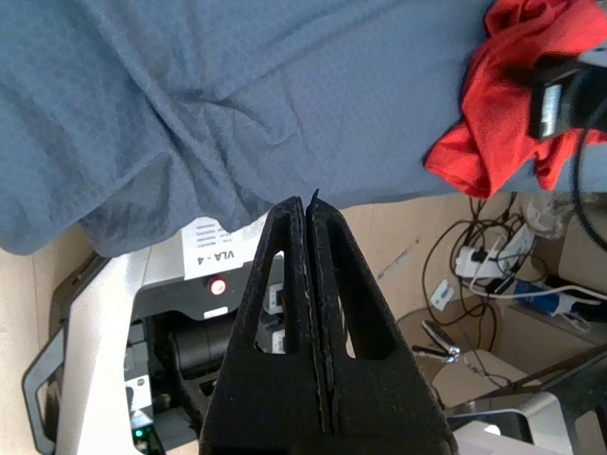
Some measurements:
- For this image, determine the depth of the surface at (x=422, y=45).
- 0.386 metres
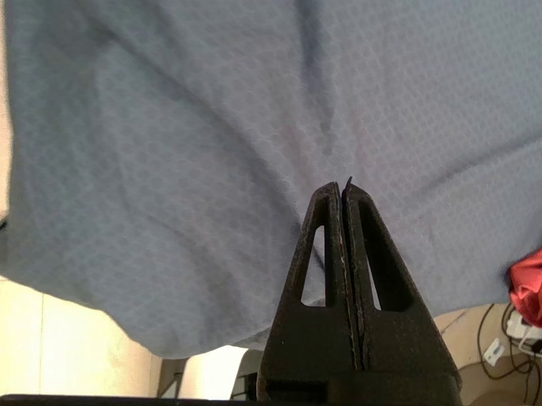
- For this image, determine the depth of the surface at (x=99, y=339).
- 0.754 metres
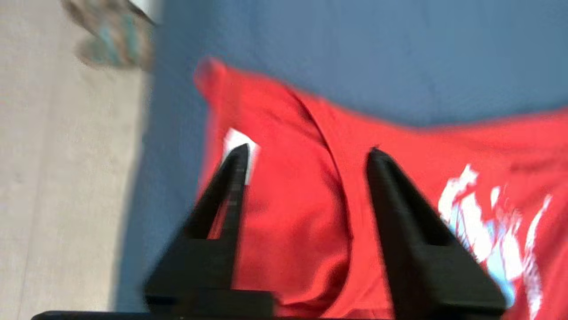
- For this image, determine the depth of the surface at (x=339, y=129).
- 0.247 metres
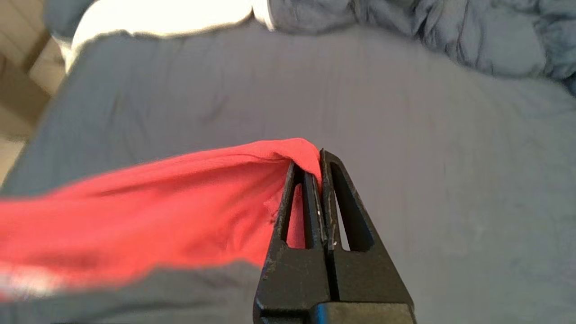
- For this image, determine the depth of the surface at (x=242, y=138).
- 0.634 metres
